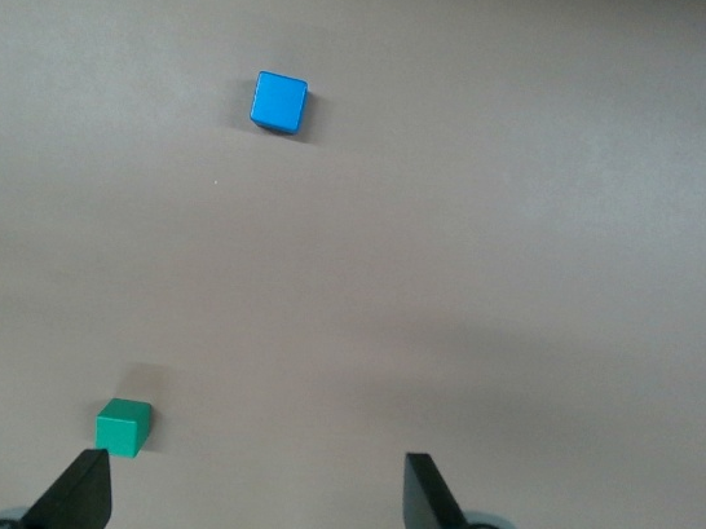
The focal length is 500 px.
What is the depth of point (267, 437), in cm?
64.2
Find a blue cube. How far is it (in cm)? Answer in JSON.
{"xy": [281, 101], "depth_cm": 50.8}
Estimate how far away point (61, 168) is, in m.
0.576
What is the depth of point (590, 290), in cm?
58.8
